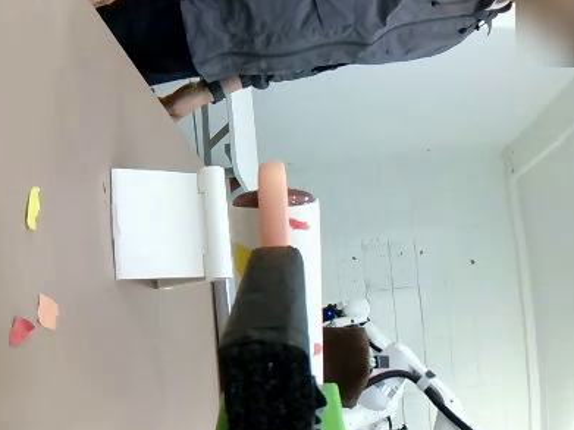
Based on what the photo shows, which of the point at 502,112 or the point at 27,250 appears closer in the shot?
the point at 27,250

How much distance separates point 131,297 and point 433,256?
13.618ft

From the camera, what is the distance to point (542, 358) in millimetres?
3766

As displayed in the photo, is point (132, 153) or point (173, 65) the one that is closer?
point (132, 153)

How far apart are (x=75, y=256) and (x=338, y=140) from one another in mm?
3669

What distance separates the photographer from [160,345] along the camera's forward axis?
55.5 cm

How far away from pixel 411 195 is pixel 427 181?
0.192m

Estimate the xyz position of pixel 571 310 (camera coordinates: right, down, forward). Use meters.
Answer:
(1.997, 0.606, 3.303)

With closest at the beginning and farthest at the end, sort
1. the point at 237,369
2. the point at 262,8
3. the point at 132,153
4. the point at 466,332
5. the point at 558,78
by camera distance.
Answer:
the point at 237,369 → the point at 132,153 → the point at 262,8 → the point at 558,78 → the point at 466,332

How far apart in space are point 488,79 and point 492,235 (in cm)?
162.2

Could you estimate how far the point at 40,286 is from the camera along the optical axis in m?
0.310

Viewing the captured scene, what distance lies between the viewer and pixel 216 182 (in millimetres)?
505

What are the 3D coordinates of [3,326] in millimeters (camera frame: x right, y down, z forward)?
(-157, 59, 261)

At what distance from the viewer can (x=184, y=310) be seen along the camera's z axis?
0.667 meters

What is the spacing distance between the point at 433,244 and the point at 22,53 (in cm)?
433.5

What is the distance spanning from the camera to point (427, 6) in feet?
2.672

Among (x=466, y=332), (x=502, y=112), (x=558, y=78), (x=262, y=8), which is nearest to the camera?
(x=262, y=8)

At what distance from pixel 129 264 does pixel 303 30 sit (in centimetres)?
53.6

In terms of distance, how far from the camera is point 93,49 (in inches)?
17.40

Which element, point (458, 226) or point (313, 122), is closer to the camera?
point (313, 122)

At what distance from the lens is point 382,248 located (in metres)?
4.472

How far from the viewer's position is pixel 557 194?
3.496 metres

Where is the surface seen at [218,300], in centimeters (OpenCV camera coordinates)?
(-11.6, 14.3, 87.9)
